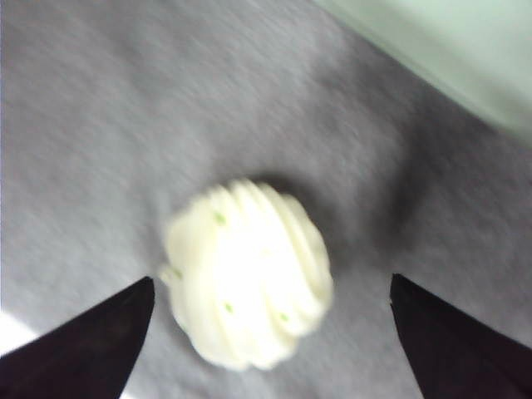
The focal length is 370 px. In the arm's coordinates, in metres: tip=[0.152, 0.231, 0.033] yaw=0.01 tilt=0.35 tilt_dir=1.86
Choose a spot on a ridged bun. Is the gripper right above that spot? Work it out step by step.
Ridged bun: pixel (248, 283)
Spot straight below the gripper: (275, 288)
Gap right in the picture ≈ -0.007 m
Gap up in the picture ≈ 0.005 m
Picture right, in the arm's axes = (cos(yaw), sin(yaw)) = (cos(0.01), sin(0.01)) = (1.000, 0.010)
Picture up, in the arm's axes = (-sin(yaw), cos(yaw)) = (-0.010, 1.000)
Move = gap right × picture right + gap up × picture up = -0.007 × (1.000, 0.010) + 0.005 × (-0.010, 1.000) = (-0.007, 0.005) m
New position = tip + move = (0.152, 0.231) + (-0.007, 0.005) = (0.145, 0.236) m
Distance to move = √((-0.007)² + 0.005²) = 0.009 m
Lined up (within 0.02 m)? 0.009 < 0.02, so yes
